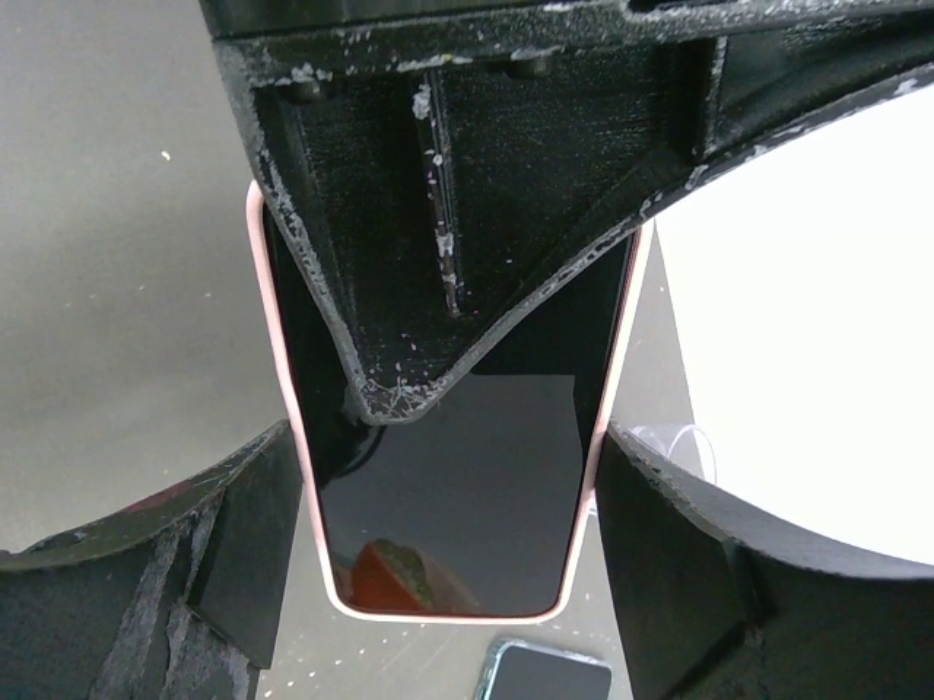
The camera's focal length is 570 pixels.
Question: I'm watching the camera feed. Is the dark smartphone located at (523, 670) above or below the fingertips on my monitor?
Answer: below

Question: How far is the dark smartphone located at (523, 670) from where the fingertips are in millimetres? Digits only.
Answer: 318

